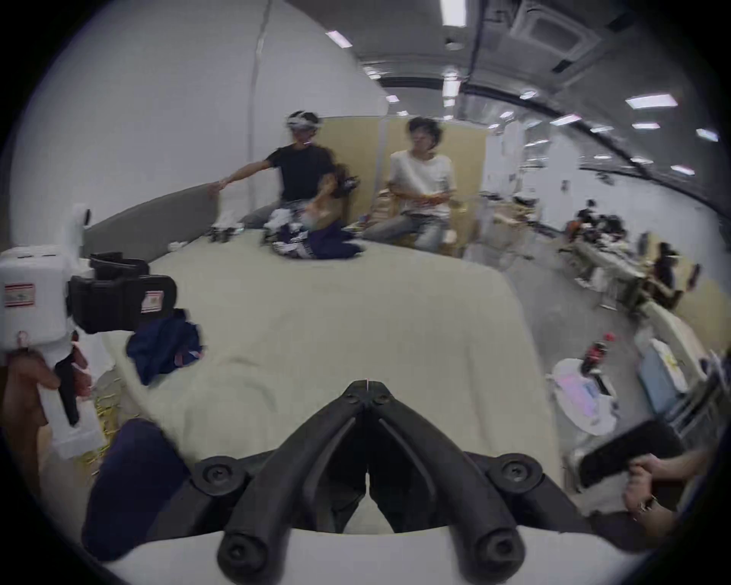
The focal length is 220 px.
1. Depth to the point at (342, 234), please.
Somewhere near 107.8 centimeters.
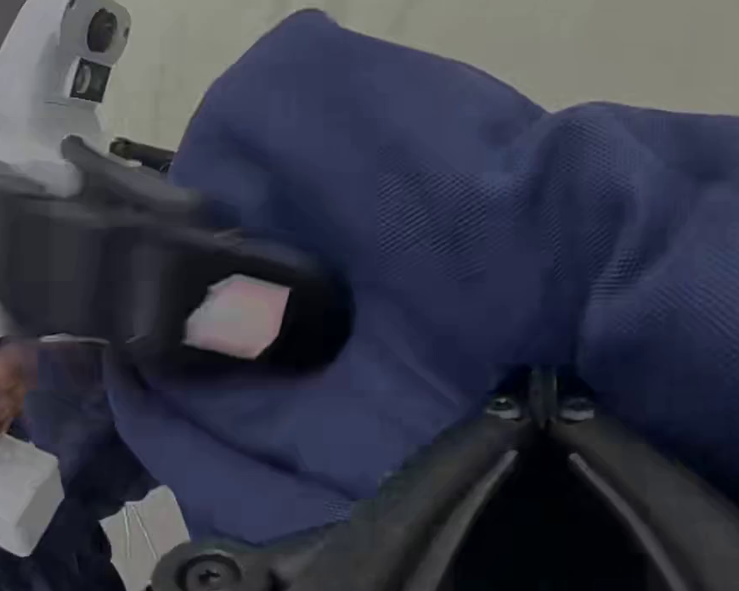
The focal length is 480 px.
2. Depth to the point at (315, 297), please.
Somewhere near 15.2 centimeters.
